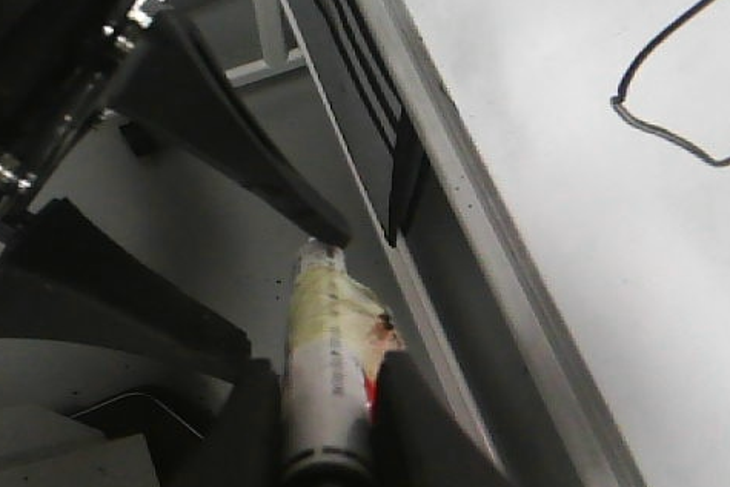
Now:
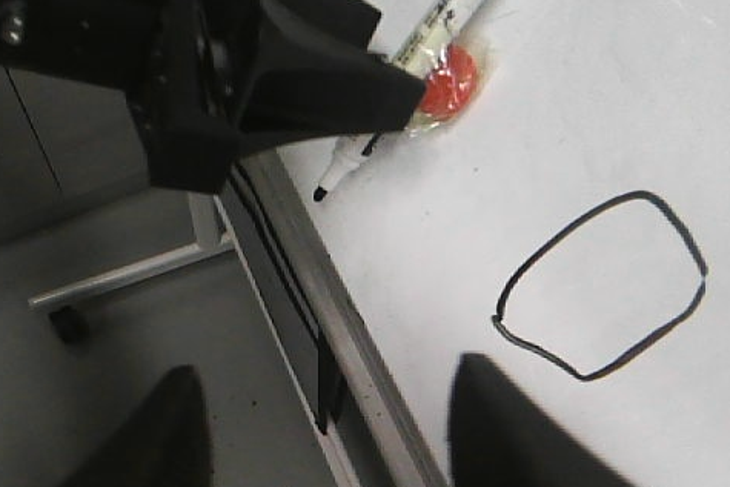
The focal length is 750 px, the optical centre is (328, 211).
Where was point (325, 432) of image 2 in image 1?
[394, 245]
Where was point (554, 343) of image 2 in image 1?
[683, 125]
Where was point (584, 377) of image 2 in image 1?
[719, 162]
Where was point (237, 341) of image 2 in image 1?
[303, 161]
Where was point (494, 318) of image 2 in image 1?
[614, 100]
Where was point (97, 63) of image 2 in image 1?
moved
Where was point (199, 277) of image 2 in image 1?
[265, 95]
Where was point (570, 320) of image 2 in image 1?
[709, 98]
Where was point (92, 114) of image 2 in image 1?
out of view
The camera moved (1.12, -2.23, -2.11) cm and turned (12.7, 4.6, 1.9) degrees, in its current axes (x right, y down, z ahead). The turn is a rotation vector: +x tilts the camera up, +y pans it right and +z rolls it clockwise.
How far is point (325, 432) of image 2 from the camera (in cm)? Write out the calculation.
Same point in image 1: (394, 245)
Lens distortion: small
Without the rotation = (394, 245) rotated by (-12.7, -4.6, -1.9) degrees = (339, 414)
Shift in y = 414 - 432 = -18 px
Pixels from centre = 414 - 211 = 203 px
Depth = (focal length * move down - pixels from centre * move ahead) / shift = (750 * (-2.23) - 203 * (-2.11)) / (-18) = (-1672.5 - (-428.33)) / (-18) = -1244.17 / (-18) = 69.1 cm
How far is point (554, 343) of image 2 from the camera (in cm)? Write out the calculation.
Same point in image 1: (683, 125)
Lens distortion: small
Without the rotation = (683, 125) rotated by (-12.7, -4.6, -1.9) degrees = (611, 282)
Shift in y = 282 - 343 = -61 px
Pixels from centre = 282 - 211 = 71 px
Depth = (focal length * move down - pixels from centre * move ahead) / shift = (750 * (-2.23) - 71 * (-2.11)) / (-61) = (-1672.5 - (-149.81)) / (-61) = -1522.69 / (-61) = 25.0 cm
